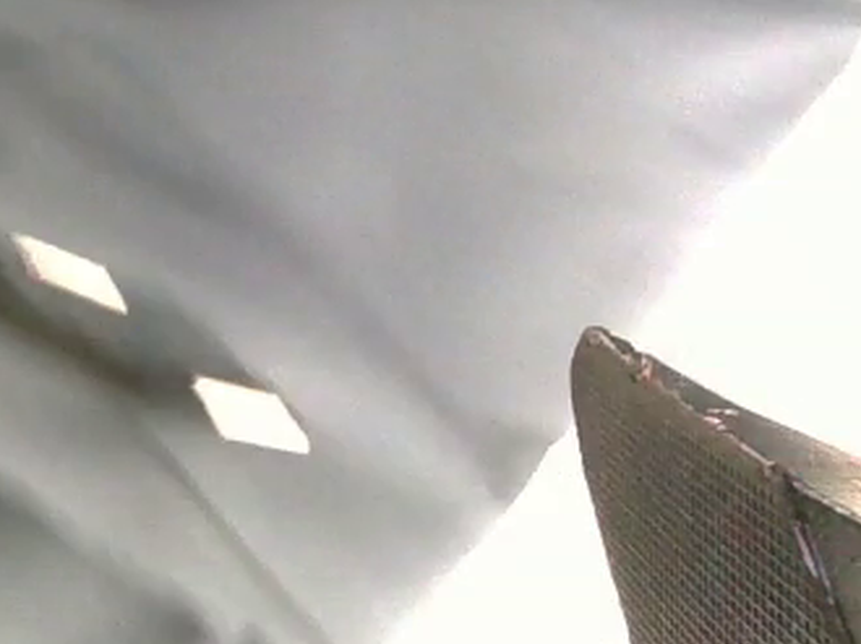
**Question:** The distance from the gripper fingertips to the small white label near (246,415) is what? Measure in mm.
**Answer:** 82

